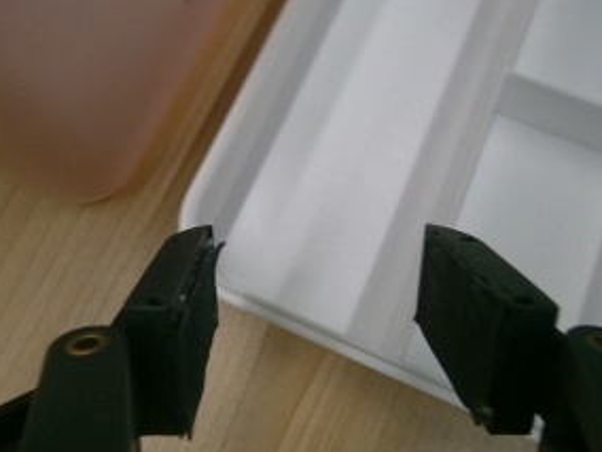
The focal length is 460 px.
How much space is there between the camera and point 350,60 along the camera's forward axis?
0.191m

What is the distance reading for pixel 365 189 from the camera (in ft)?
0.583

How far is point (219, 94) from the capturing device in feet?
0.609

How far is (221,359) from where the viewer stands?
0.526 feet

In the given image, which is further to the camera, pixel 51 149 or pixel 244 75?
pixel 244 75

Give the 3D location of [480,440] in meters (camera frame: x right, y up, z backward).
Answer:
(0.060, -0.073, -0.157)

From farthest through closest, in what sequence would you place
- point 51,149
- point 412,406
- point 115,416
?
point 412,406 → point 51,149 → point 115,416

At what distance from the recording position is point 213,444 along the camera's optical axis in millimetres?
154

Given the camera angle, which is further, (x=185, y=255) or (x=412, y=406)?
(x=412, y=406)

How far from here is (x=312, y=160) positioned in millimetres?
180

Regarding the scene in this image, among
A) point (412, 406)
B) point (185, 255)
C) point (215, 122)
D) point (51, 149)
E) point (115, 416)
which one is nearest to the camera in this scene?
point (115, 416)

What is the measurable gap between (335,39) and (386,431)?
0.500ft

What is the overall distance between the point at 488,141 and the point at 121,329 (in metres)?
0.161

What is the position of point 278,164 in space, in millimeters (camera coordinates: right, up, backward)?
(-9, 24, -179)

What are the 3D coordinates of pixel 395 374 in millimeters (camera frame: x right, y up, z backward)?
(31, -49, -154)

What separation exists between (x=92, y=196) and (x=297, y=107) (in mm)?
86

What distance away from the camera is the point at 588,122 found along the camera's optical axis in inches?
6.88

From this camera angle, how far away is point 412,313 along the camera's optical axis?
0.547 feet

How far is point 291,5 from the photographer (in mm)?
176

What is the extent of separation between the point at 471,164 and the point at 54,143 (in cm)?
14.8

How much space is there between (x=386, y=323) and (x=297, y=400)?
0.135 ft

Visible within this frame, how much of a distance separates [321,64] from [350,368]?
0.119 meters

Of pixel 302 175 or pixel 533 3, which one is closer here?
pixel 302 175
